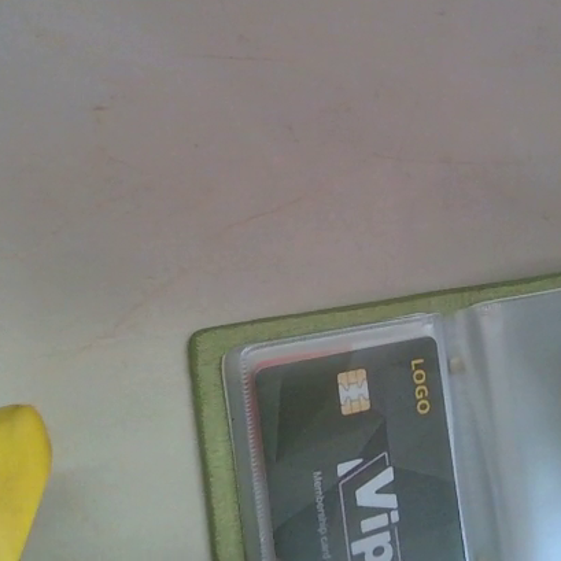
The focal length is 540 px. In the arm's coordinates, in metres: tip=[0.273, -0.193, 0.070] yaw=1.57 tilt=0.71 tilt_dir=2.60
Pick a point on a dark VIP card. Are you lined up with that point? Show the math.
Dark VIP card: at (353, 423)
Going straight down, the gripper lands at: (244, 396)
Error right in the image ≈ 0.029 m
Error up in the image ≈ -0.008 m
Image right, in the arm's axes = (cos(yaw), sin(yaw)) = (cos(1.57), sin(1.57)) = (0.001, 1.000)
Image up, in the arm's axes = (-sin(yaw), cos(yaw)) = (-1.000, 0.001)
Move = error right × image right + error up × image up = 0.029 × (0.001, 1.000) + (-0.008) × (-1.000, 0.001) = (0.008, 0.029) m
New position = tip + move = (0.273, -0.193) + (0.008, 0.029) = (0.281, -0.164) m
Length of the move = √(0.008² + 0.029²) = 0.030 m
Lined up (within 0.02 m)? 0.030 ≥ 0.02, so no
